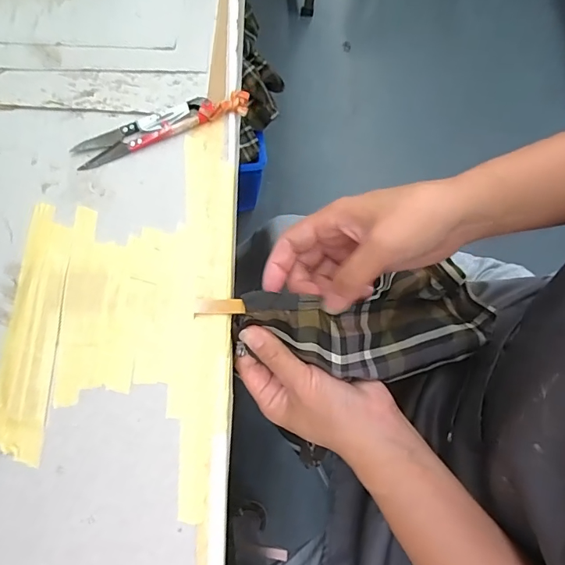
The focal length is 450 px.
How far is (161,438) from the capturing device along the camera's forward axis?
25.4 centimetres

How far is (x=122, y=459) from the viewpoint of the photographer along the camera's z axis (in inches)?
9.63

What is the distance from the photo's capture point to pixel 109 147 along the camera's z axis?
327 mm

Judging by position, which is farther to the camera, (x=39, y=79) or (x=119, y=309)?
(x=39, y=79)

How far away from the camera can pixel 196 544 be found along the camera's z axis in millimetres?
243

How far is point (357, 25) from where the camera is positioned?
5.068ft

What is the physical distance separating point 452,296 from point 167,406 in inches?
9.89

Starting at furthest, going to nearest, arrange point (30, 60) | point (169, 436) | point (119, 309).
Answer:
1. point (30, 60)
2. point (119, 309)
3. point (169, 436)

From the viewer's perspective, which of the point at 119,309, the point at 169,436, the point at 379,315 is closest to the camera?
the point at 169,436

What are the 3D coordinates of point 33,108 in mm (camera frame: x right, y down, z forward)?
(-187, -131, 337)

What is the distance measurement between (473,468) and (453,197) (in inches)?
8.02

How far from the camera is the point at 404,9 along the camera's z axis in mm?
1541

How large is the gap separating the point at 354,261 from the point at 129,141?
0.187 meters

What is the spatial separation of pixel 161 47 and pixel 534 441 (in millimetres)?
382

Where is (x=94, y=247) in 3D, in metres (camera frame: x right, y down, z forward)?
(-0.125, -0.023, 0.297)

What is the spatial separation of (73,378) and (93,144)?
0.553 ft

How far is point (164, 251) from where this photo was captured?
0.993ft

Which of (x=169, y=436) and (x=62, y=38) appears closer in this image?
(x=169, y=436)

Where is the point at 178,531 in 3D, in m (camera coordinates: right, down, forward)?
(-0.057, 0.135, 0.243)

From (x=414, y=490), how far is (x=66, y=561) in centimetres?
20.0

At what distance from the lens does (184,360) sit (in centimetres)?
28.0

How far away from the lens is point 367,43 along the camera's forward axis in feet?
5.123
